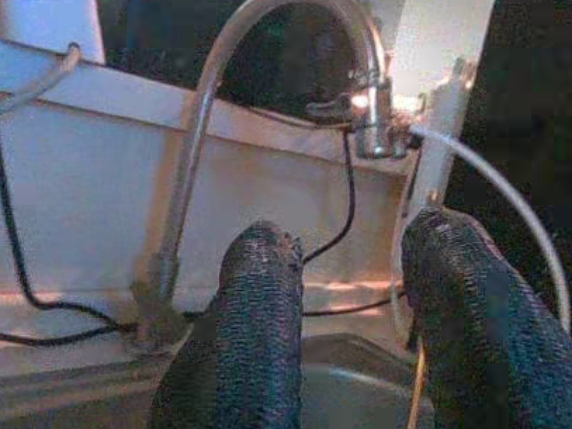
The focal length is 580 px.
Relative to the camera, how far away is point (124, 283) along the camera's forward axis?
0.543m

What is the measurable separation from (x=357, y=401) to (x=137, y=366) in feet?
0.766

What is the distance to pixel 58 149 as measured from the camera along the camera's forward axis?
465 millimetres

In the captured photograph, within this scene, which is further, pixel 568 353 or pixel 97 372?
pixel 97 372

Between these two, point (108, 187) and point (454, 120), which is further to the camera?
point (454, 120)

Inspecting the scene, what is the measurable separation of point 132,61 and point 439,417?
0.551 meters

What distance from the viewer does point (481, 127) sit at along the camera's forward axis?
62.0cm

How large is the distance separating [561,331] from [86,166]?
1.534 feet

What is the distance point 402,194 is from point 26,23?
48.4 cm

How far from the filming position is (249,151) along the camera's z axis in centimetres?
60.1

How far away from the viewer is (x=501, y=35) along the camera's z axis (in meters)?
0.607

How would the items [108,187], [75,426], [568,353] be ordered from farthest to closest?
[108,187], [75,426], [568,353]

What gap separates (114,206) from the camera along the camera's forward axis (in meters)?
0.513

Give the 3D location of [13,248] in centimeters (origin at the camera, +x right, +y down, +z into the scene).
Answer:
(-18.2, 2.3, 38.6)

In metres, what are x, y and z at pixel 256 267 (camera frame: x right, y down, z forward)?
(-0.004, 0.008, 0.085)

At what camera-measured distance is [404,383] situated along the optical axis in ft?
1.949

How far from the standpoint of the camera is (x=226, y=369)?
64mm

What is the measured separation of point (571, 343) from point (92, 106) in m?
0.443

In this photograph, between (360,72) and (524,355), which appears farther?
(360,72)

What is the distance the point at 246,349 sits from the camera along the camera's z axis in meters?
0.067

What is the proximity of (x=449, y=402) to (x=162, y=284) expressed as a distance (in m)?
0.451

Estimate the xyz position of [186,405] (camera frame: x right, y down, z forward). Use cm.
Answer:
(-1.1, 2.0, 6.1)

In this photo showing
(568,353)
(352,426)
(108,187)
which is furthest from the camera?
(352,426)
